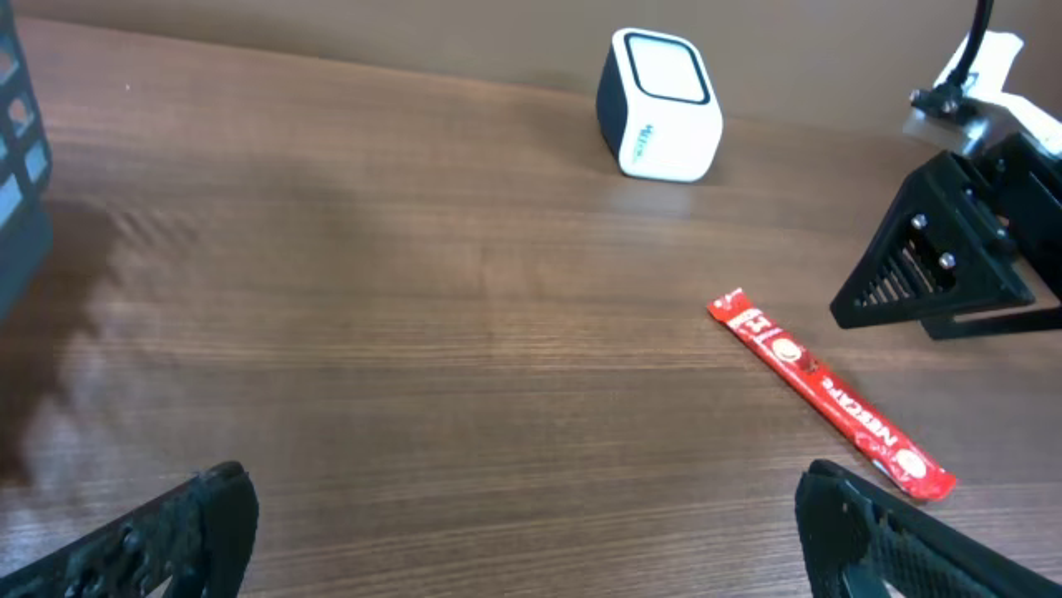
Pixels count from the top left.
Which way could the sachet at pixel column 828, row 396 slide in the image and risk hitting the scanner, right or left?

left

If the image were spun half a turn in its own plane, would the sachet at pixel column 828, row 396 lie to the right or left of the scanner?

left

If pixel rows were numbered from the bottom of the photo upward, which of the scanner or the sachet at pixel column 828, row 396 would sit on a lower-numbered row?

the sachet

